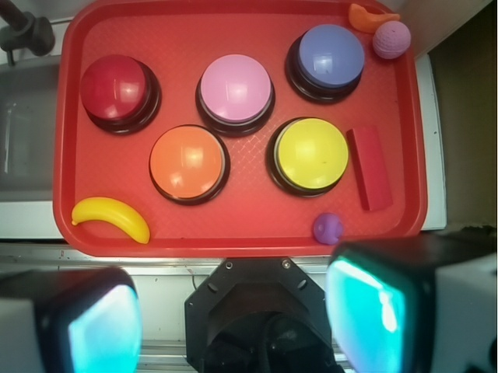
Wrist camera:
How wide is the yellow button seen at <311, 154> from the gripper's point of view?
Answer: 0.073 m.
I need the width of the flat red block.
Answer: 0.034 m.
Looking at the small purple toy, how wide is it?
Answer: 0.030 m.
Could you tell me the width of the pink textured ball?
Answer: 0.041 m.
